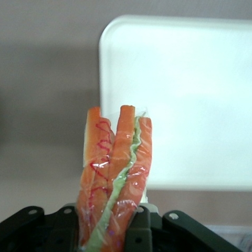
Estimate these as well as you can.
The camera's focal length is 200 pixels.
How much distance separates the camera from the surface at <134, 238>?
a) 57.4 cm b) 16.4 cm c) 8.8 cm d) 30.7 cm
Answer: c
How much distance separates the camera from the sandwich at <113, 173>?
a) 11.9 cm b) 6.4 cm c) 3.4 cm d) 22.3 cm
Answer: a
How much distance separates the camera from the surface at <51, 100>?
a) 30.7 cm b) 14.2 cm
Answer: a
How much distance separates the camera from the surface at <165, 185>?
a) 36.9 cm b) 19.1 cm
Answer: a
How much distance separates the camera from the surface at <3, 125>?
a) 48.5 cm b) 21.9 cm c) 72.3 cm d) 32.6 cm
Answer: d
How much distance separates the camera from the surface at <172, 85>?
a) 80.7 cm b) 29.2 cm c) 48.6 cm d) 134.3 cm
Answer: b
